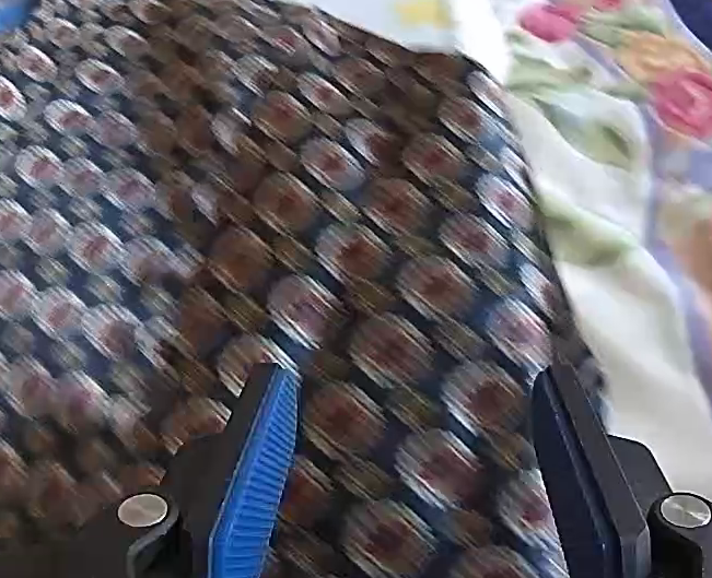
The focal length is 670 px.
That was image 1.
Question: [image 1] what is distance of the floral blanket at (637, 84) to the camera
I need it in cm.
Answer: 56.7 centimeters

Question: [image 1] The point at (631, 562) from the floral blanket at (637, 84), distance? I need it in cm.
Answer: 59.0 centimeters

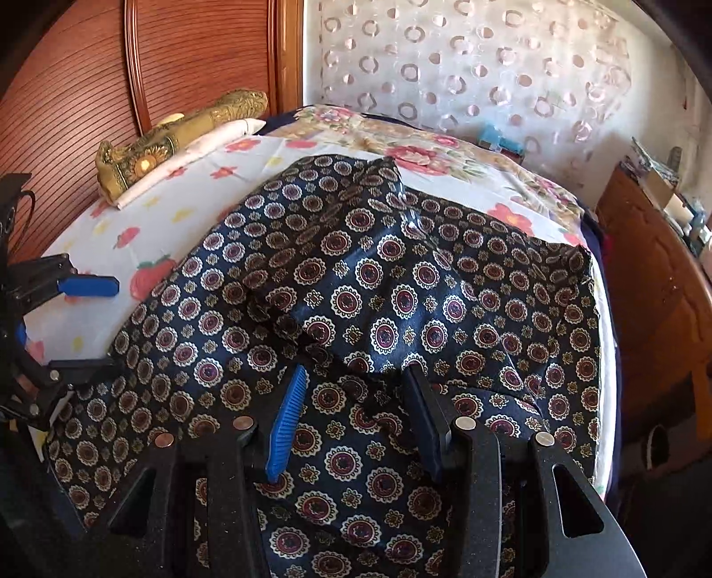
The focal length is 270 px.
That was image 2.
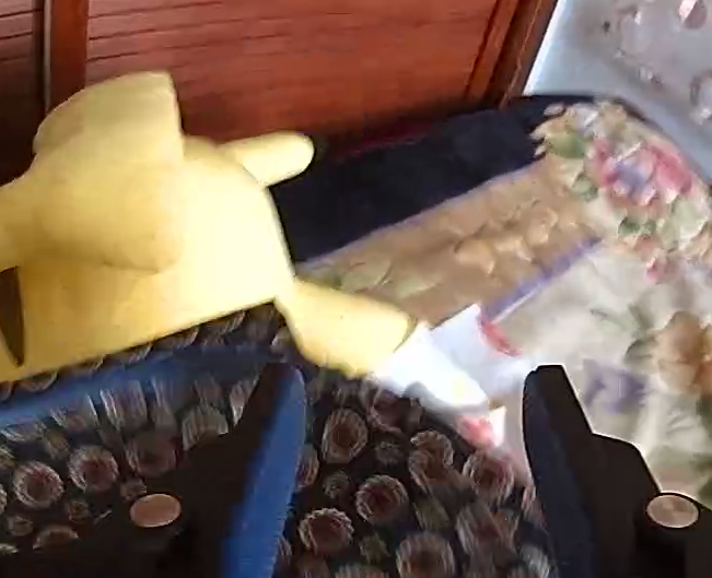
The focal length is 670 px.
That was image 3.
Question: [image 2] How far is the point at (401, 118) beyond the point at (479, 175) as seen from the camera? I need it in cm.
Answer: 73.4 centimeters

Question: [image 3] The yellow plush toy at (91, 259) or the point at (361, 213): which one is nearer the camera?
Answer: the yellow plush toy at (91, 259)

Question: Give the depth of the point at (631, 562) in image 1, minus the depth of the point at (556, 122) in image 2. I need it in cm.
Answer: -104.0 centimeters

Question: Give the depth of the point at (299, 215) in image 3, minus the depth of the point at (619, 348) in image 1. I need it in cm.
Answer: 24.1 centimeters

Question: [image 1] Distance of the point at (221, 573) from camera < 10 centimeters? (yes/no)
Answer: yes

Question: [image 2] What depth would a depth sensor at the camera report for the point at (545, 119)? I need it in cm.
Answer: 114.2 centimeters

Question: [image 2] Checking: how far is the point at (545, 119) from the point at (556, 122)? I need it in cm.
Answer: 8.1 centimeters

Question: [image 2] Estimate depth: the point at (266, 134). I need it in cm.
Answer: 90.7 centimeters

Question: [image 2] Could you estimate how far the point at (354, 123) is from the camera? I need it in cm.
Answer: 108.7 centimeters

